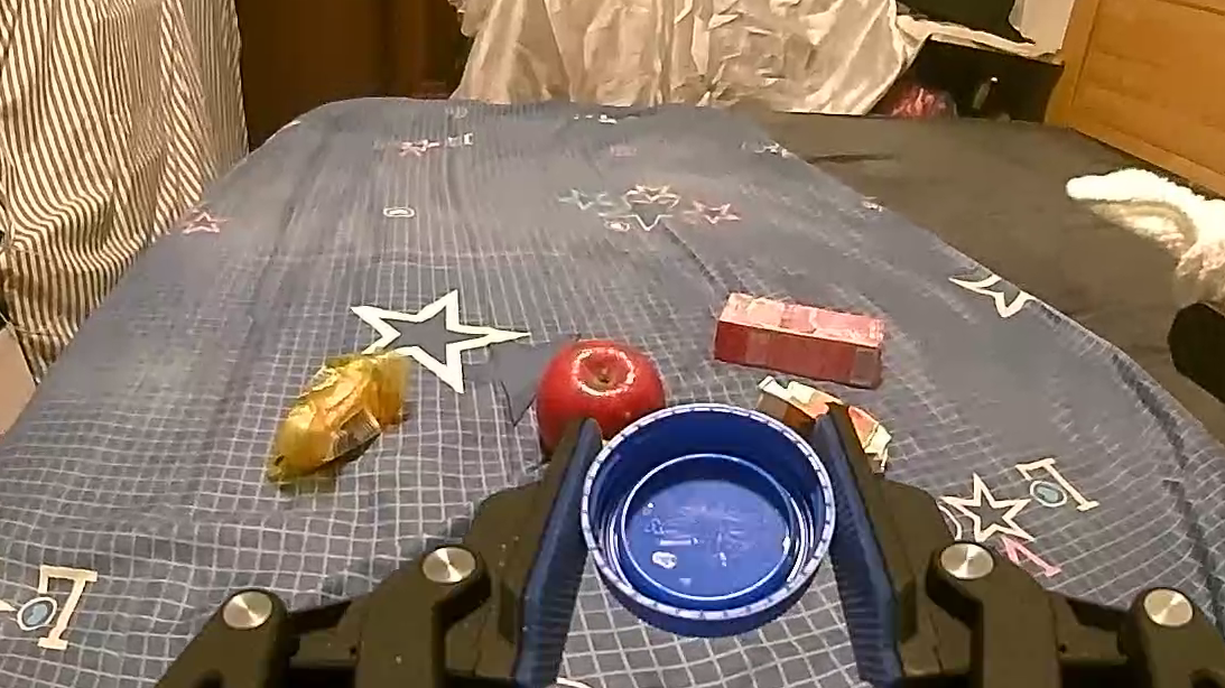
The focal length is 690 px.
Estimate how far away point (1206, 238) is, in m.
0.132
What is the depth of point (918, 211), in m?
0.924
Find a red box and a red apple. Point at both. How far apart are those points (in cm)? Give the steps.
Red box: pixel (800, 337), depth ≈ 50.4 cm
Red apple: pixel (600, 380), depth ≈ 38.2 cm
Difference across the image ≈ 12.9 cm
Depth difference = 50.4 - 38.2 = 12.2 cm
Straight-line distance = sqrt(difference across the image^2 + depth difference^2) = sqrt(12.9^2 + 12.2^2) = 17.8 cm
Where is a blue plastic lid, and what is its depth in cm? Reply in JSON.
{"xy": [710, 520], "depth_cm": 11.1}
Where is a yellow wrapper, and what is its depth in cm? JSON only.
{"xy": [340, 414], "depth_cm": 34.2}
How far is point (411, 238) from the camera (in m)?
0.644
